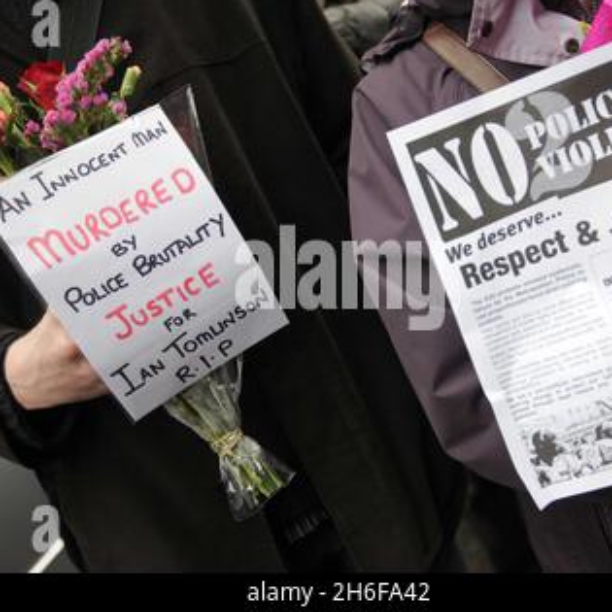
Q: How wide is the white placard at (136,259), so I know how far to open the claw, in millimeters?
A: Roughly 153 mm.
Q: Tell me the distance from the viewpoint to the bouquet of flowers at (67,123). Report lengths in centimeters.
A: 94.8 cm, roughly.
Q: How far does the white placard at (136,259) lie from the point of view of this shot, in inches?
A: It's about 38.9 in away.
